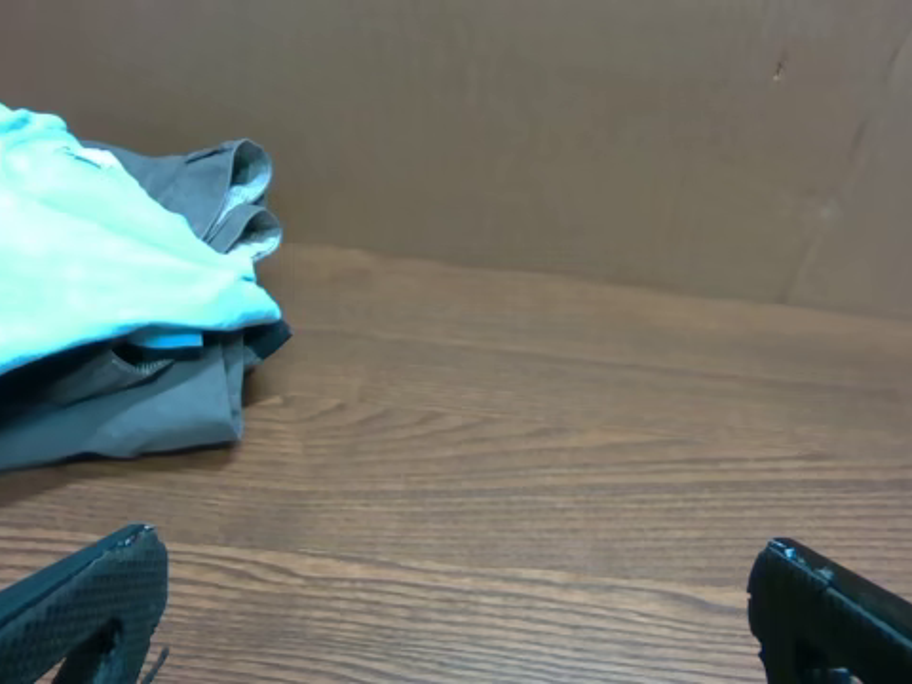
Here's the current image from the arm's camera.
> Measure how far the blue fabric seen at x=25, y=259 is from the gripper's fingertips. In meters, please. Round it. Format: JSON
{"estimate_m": 0.28}
